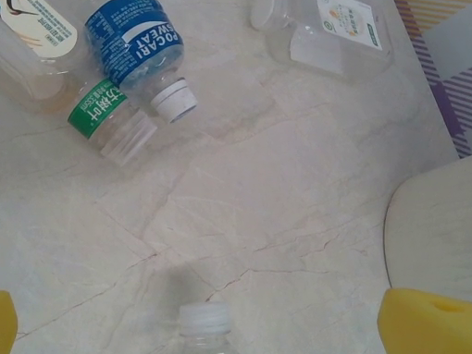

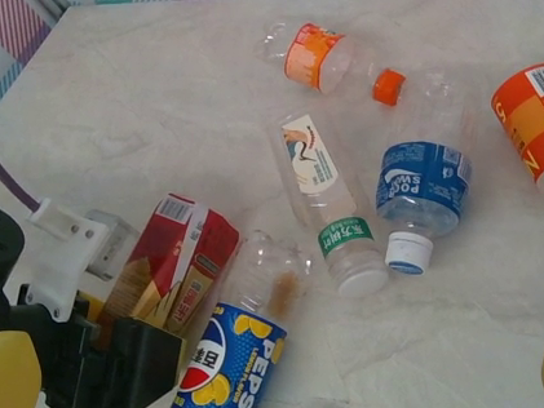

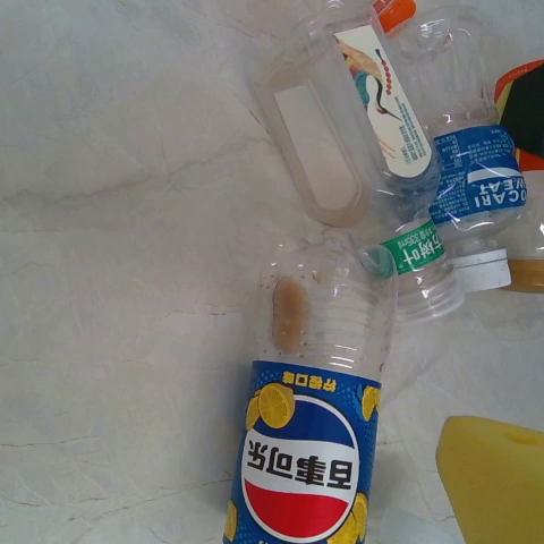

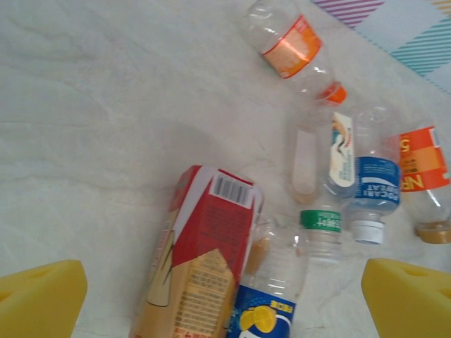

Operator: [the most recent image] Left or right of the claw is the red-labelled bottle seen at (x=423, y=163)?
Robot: right
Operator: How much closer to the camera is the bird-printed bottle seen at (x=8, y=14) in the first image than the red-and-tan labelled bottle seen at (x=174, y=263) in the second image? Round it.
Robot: 0.18 metres
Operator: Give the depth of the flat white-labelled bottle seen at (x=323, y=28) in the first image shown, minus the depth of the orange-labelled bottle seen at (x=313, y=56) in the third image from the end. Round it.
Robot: -0.12 metres
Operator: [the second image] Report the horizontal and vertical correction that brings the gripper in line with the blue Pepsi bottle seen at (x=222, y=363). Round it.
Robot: left by 0.04 metres, down by 0.20 metres
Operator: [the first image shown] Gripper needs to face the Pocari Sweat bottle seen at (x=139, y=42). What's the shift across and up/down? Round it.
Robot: left by 0.04 metres, up by 0.04 metres
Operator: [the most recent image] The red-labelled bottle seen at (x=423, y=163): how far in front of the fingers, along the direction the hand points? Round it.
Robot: 0.24 metres
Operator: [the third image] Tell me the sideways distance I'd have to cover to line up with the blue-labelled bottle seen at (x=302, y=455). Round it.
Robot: right by 0.03 metres
